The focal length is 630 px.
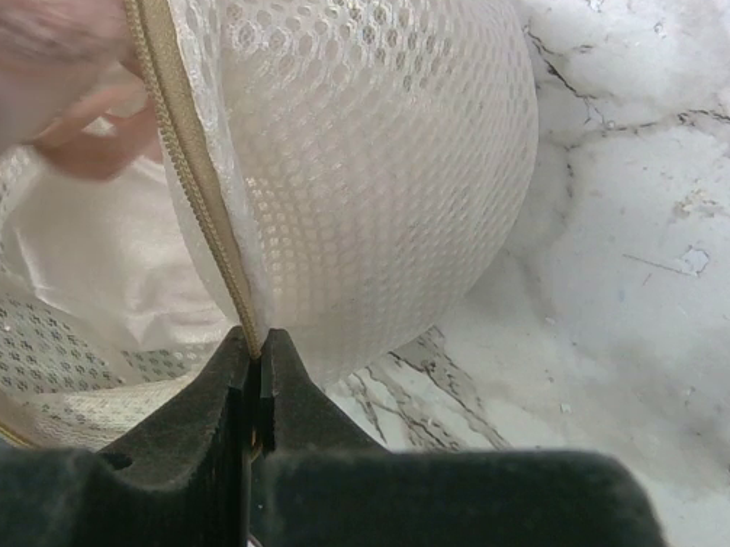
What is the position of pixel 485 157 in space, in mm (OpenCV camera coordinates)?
(29, -29, 160)

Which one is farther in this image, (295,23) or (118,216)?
(118,216)

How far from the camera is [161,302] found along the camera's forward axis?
0.675ft

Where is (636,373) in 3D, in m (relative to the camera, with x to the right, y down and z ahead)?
(0.079, 0.029, 0.197)

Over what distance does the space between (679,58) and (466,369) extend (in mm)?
113

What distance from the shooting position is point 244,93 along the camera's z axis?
115 millimetres

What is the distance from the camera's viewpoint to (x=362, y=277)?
147mm

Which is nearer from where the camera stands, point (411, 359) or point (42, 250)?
point (42, 250)

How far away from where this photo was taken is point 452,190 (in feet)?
0.505

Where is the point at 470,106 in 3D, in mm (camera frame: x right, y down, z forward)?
(24, -39, 150)

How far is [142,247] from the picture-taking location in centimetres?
20.5

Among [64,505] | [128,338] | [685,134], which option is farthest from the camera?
[128,338]

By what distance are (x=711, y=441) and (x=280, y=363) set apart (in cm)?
13.9

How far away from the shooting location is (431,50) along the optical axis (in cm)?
13.7

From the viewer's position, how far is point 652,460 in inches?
7.84

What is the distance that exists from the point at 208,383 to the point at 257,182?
0.041 m

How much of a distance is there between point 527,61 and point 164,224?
124 millimetres

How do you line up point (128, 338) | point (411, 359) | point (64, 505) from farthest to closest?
1. point (411, 359)
2. point (128, 338)
3. point (64, 505)

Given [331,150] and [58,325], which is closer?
[331,150]

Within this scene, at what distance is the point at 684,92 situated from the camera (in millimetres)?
177

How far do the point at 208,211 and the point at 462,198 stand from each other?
69 mm

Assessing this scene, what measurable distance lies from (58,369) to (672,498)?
0.626ft

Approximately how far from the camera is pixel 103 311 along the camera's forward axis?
0.652 ft
